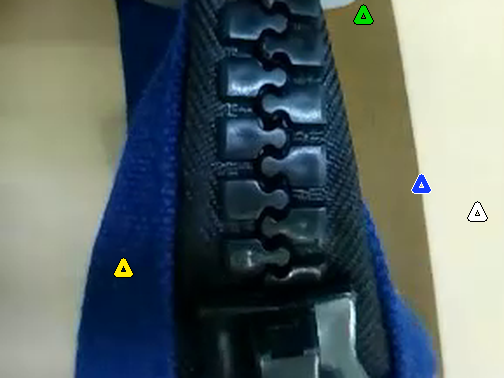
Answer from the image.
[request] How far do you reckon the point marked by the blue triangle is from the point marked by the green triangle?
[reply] about 3.1 inches
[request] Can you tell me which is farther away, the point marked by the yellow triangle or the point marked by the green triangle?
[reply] the point marked by the green triangle
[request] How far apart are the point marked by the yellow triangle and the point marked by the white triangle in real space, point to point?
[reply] about 7.9 inches
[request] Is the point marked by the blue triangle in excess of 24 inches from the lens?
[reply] no
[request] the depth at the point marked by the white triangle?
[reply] about 10.2 inches
